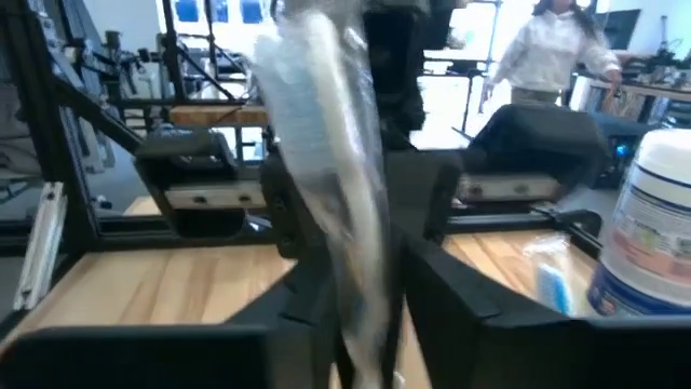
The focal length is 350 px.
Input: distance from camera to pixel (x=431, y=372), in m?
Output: 0.083 m
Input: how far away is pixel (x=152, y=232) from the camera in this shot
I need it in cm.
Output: 50.8 cm
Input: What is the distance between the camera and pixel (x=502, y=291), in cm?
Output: 6.9 cm
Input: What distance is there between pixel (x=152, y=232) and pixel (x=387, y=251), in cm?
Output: 50.2 cm
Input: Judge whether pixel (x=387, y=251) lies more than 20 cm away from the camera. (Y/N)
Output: N
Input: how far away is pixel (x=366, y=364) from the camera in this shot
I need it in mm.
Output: 98 mm
